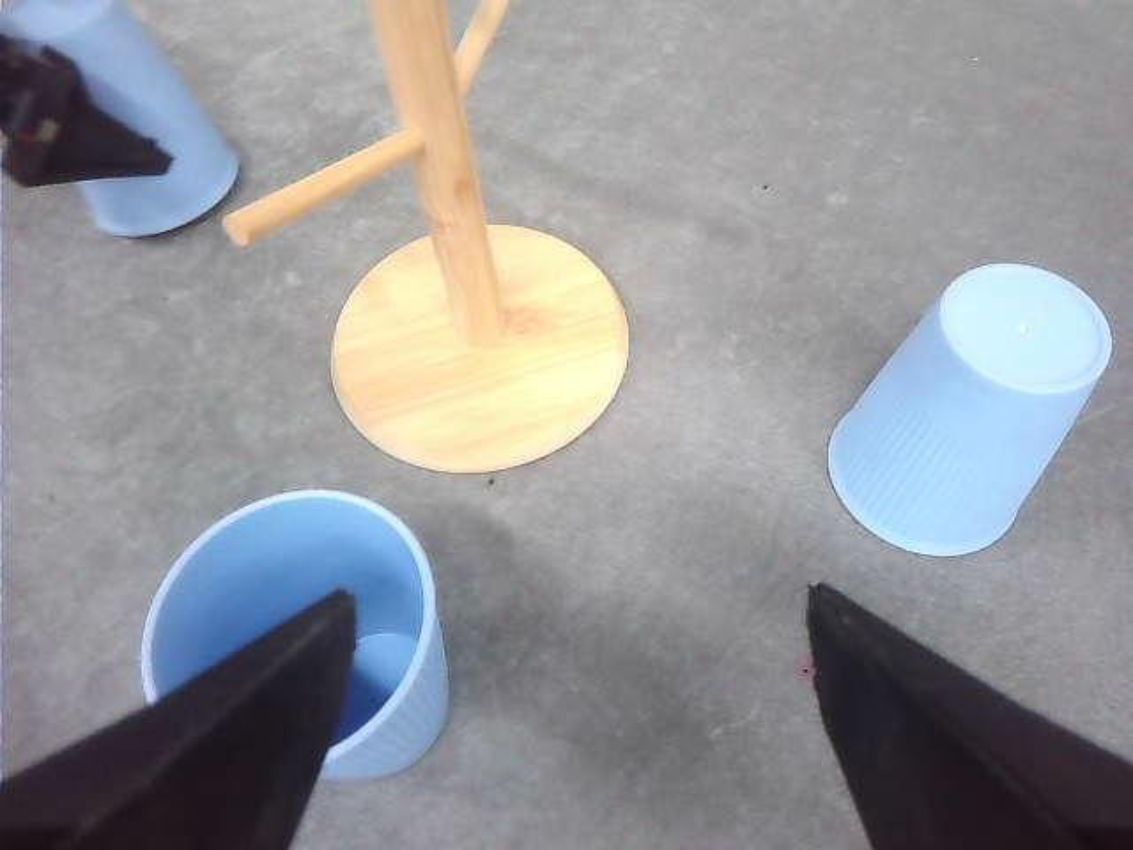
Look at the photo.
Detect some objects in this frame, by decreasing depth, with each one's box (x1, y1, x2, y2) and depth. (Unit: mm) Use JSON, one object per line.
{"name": "light blue plastic cup", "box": [2, 0, 239, 237], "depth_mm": 397}
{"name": "wooden mug rack", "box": [223, 0, 628, 473], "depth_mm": 392}
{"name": "light blue plastic cup", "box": [829, 264, 1112, 556], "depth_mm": 301}
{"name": "light blue plastic cup", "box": [142, 491, 448, 777], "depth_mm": 268}

